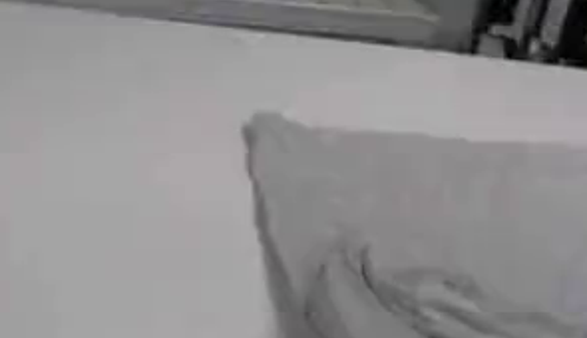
Operator: Is pixel (321, 261) more than 20 cm from where the picture was taken? Return a boolean.
Robot: True
Operator: Can you tell how far pixel (106, 100) is from the camera? Measure in centimetres. Leave out the unit.
Robot: 49.9
Operator: Depth estimate for pixel (46, 211), please. Measure in centimetres. Leave out the unit.
Robot: 36.3
Operator: Which lies at a shorter distance from the camera: pixel (325, 46) or pixel (414, 289)?
Robot: pixel (414, 289)
Operator: Please determine whether pixel (584, 217) is closer to the camera than pixel (138, 2). Return a boolean.
Robot: True
Operator: Can you measure pixel (321, 261) to pixel (138, 2)? Measure in centimetres. Leave out the unit.
Robot: 77.5
